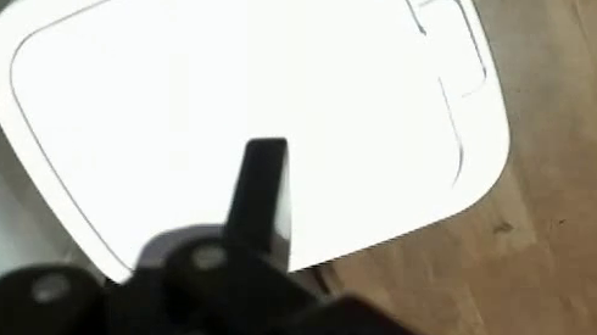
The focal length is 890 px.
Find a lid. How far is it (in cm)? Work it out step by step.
Pixel: (269, 42)
Endpoints: (3, 126), (491, 78)
Size in pixels = √((491 - 3)² + (126 - 78)²) = 490 px
True size ≈ 39.1 cm
Depth = focal length × true size / size in pixels = 890 × 39.1 / 490 = 71.0 cm
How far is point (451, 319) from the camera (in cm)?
156.5
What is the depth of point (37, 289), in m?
0.10
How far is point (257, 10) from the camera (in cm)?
67.1
